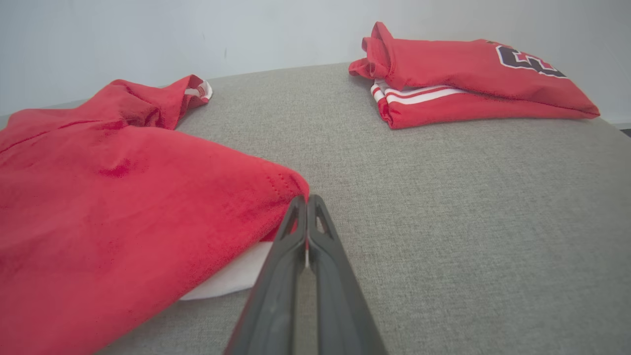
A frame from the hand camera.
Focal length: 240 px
camera depth of the spot at pixel (270, 211): 0.139 m
camera depth of the spot at pixel (220, 194): 0.140 m
camera depth of the spot at pixel (497, 332): 0.106 m
camera depth of the spot at pixel (166, 283): 0.119 m
camera depth of the spot at pixel (241, 129): 0.233 m
camera depth of the spot at pixel (489, 263): 0.128 m
camera range to the spot at pixel (559, 237): 0.133 m
3D distance between the spot at pixel (497, 332) and the spot at pixel (489, 263): 0.035 m
